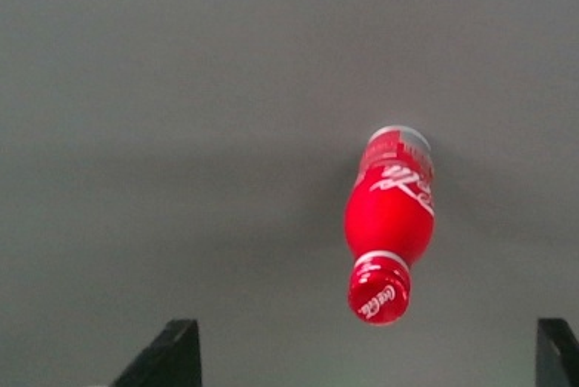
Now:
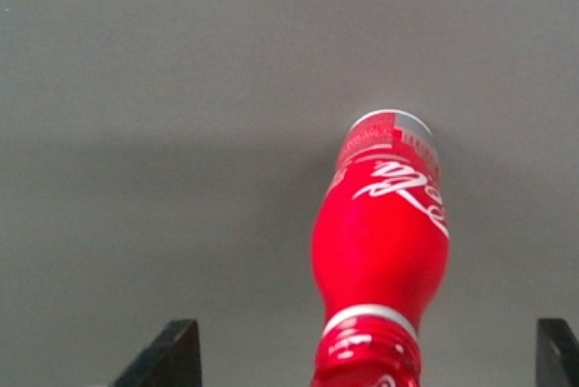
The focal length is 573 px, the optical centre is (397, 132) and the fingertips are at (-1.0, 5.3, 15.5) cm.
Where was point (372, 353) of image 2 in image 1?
[381, 275]
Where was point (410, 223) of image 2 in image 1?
[406, 206]
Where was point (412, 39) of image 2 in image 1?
[410, 72]
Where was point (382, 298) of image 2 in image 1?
[387, 248]
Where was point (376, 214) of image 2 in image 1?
[384, 201]
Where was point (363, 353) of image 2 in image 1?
[376, 275]
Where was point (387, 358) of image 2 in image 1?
[390, 278]
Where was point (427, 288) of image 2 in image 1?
[418, 253]
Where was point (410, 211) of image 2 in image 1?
[406, 198]
